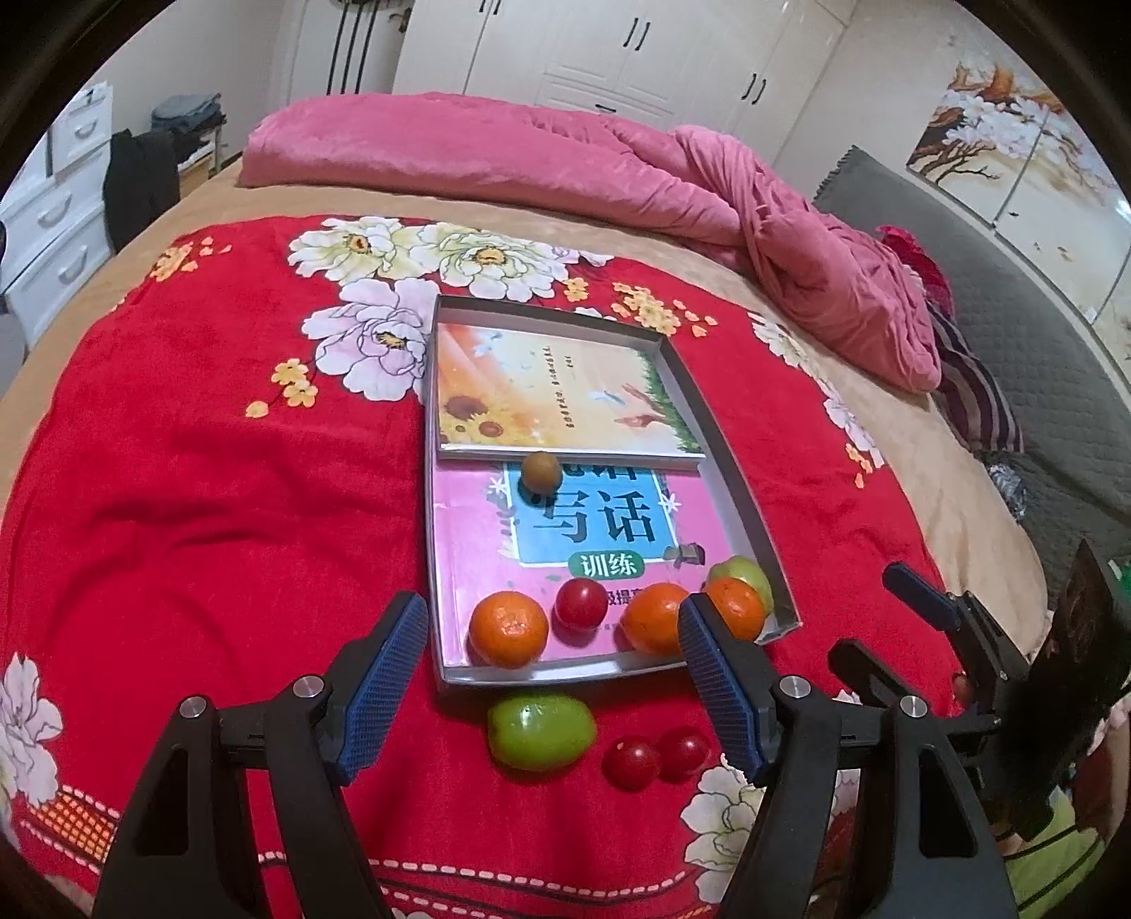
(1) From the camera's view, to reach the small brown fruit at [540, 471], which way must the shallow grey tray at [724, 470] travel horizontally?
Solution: left
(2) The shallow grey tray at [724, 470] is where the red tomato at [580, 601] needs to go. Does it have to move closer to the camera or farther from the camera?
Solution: farther
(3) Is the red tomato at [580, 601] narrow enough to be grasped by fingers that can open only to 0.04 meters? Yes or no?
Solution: Yes
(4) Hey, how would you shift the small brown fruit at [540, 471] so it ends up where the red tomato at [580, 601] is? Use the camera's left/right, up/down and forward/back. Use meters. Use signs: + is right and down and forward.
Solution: 0.022, 0.068, -0.047
